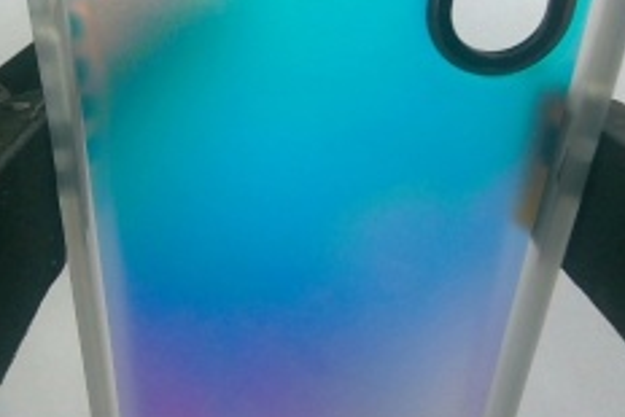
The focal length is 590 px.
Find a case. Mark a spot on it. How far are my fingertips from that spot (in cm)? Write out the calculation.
Where the fingertips would meet: at (304, 165), depth: about 11.2 cm
Case: at (324, 157), depth: about 8.9 cm
Forward = object depth - fingertip depth = 8.9 - 11.2 = -2.3 cm
Right of the fingertips: about 0.1 cm
Down from the fingertips: about -0.3 cm
Total distance = sqrt(forward^2 + right^2 + down^2) = sqrt((-2.3)^2 + 0.1^2 + (-0.3)^2) = 2.3 cm
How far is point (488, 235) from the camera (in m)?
0.092
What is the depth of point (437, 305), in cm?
9.9
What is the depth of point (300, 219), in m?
0.094
